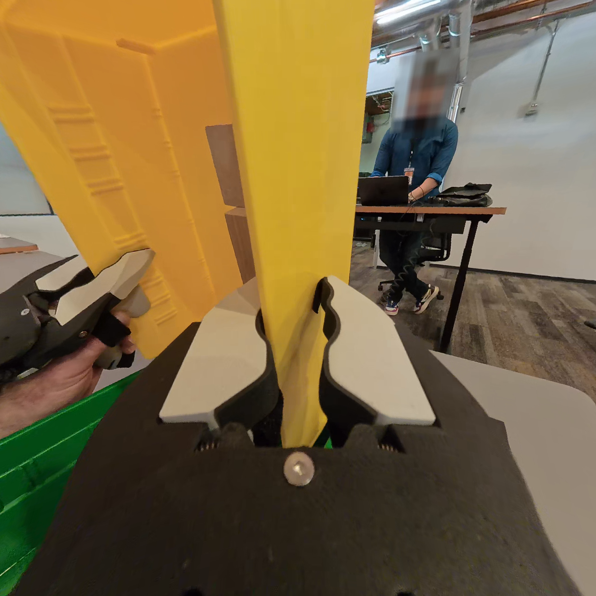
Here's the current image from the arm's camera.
**Tell me the distance from the viewpoint to the desk at <429, 213>. Report lengths in cm. Answer in JSON.**
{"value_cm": 143.4}

**please estimate depth for the point at <312, 245>
Report lengths in cm. Answer in JSON.**
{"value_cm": 11.4}

**The green box at <35, 477> — depth (cm)? Answer in JSON.**
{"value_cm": 20.9}

**Say how much deeper the grey tabletop at <532, 451> sits than the point at <2, 592>. Report lengths in cm. Answer in JSON.**
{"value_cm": 10.8}

**Need to know if the point at <144, 310> is further from the camera than the person at <416, 193>. Answer in JSON.**
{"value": false}

